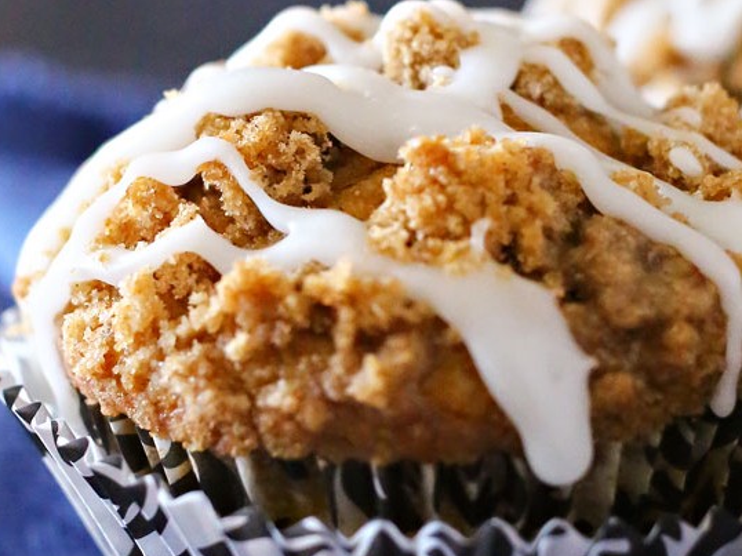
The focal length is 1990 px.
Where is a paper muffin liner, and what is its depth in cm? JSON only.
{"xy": [451, 491], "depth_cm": 17.9}
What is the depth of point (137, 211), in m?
0.188
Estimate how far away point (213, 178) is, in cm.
18.7
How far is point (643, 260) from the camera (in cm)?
18.1
